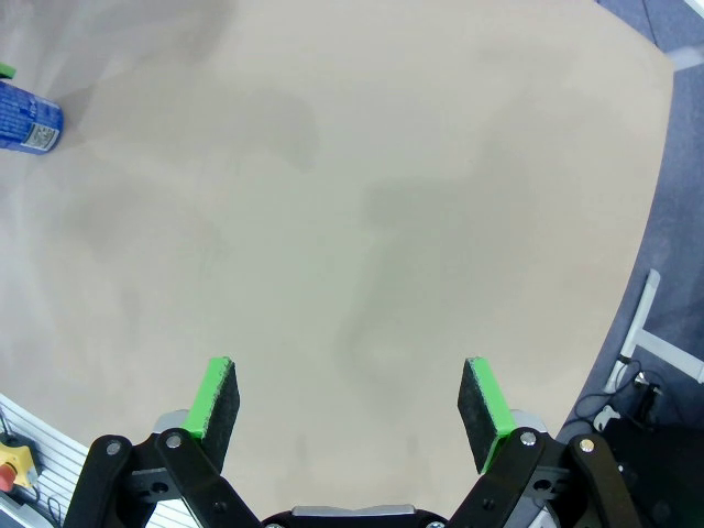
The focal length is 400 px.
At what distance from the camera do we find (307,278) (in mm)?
309

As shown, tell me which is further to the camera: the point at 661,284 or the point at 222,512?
the point at 661,284

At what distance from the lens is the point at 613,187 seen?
1.003 ft

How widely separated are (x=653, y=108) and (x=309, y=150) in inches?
13.61

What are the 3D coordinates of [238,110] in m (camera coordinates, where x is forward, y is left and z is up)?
(0.284, 0.090, 0.126)

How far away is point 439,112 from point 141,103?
246mm

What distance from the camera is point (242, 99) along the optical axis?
0.283m

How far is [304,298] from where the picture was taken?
0.311 m

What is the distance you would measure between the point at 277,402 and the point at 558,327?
10.21 inches

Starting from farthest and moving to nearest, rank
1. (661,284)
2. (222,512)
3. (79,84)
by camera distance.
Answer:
1. (661,284)
2. (79,84)
3. (222,512)

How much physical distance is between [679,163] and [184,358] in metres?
1.664

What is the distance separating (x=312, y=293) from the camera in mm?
311

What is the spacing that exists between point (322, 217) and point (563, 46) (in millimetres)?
268

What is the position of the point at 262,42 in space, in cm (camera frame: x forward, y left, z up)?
(27.5, 7.3, 18.4)

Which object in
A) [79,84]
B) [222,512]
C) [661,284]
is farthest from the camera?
[661,284]

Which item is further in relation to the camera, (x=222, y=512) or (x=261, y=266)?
(x=261, y=266)

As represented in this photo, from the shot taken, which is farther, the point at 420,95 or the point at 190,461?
the point at 420,95

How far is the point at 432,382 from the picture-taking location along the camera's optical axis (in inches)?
12.95

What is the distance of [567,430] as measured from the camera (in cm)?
126.2

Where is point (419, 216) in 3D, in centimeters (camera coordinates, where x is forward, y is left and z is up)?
(30.4, -5.2, 4.4)

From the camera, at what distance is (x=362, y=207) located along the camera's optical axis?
0.301 metres

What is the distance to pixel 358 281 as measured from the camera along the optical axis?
0.311 metres

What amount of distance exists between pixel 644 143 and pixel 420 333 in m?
0.290
